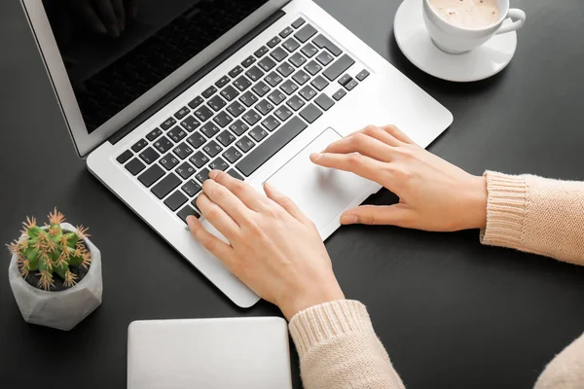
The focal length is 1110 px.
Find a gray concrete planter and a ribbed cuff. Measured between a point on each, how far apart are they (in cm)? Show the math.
Gray concrete planter: pixel (60, 300), depth ≈ 109.4 cm
Ribbed cuff: pixel (328, 323), depth ≈ 114.8 cm
Difference in the image plane ≈ 26.7 cm
Depth difference = 114.8 − 109.4 = 5.4 cm
Distance = √(difference in the image plane² + depth difference²) = √(26.7² + 5.4²) = 27.2 cm
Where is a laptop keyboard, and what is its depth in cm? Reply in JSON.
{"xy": [241, 117], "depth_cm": 125.6}
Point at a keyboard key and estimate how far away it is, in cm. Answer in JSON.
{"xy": [271, 146], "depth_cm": 124.6}
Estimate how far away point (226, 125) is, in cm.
124.9
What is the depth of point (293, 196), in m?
1.23
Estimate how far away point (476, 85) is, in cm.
133.6
